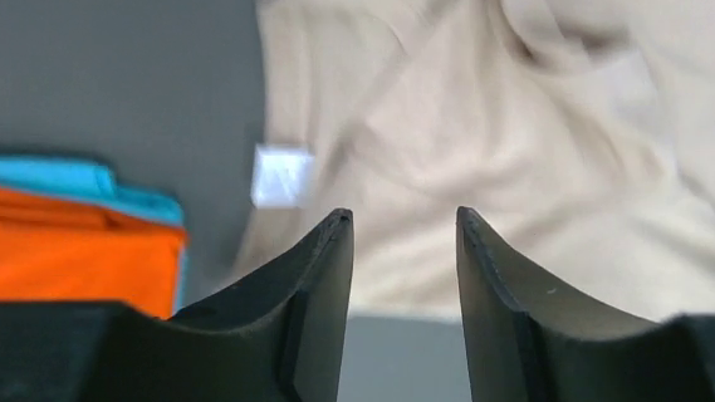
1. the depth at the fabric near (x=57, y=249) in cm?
23.3 cm
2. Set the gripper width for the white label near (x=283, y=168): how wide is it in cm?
3.0 cm
